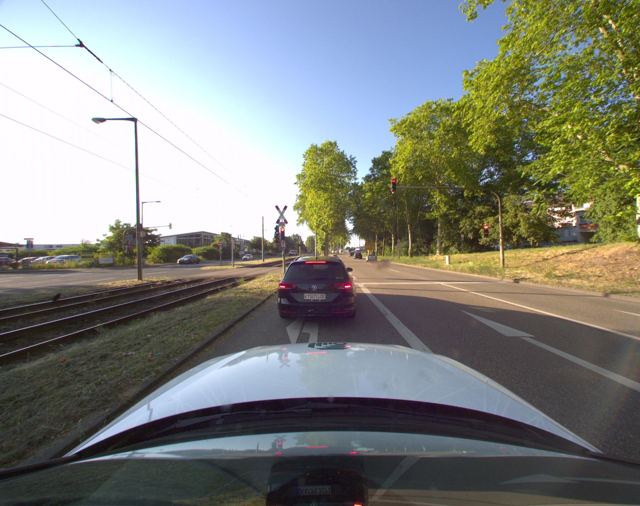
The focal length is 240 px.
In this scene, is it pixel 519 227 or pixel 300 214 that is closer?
pixel 519 227

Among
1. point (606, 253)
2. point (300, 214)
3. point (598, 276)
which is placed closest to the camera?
point (598, 276)

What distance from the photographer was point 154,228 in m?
41.4

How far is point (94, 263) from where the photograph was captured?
32898 millimetres

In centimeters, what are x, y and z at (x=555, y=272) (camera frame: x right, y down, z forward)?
(1136, 102, 1175)

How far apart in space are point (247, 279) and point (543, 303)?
13.1 metres

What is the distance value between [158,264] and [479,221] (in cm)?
4871

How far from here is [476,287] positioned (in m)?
10.1

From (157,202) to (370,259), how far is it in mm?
35312

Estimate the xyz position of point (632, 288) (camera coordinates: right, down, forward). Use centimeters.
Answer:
(1019, 122, 793)

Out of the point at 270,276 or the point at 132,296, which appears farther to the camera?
the point at 270,276

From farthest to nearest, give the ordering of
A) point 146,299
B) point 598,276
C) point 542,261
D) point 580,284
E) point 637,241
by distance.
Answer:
1. point 542,261
2. point 637,241
3. point 598,276
4. point 580,284
5. point 146,299

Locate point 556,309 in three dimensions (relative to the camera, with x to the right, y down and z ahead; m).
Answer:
(5.93, 1.46, 6.11)

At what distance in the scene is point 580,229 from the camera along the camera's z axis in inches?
1602

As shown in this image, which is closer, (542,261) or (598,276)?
(598,276)

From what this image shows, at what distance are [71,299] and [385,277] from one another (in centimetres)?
1420

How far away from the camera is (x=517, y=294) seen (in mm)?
8228

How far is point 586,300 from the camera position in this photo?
7277 millimetres

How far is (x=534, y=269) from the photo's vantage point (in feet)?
42.6

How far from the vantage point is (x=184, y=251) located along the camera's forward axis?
165 ft

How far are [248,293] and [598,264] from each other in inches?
623

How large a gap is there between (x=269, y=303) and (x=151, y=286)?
9504mm

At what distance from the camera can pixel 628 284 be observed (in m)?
8.66
